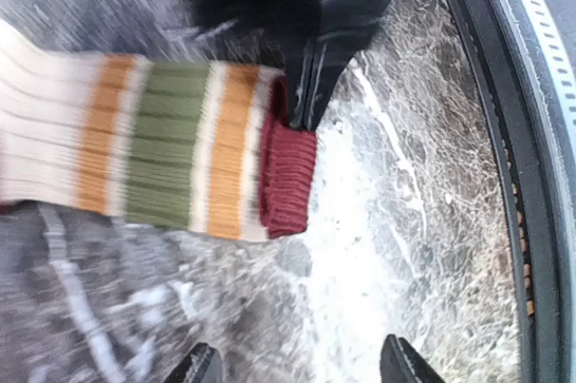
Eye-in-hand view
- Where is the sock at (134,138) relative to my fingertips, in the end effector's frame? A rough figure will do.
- Left 7 centimetres / up 4 centimetres / forward 8 centimetres.
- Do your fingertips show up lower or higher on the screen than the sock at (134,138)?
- Lower.
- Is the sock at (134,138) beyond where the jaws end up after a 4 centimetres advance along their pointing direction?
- Yep.
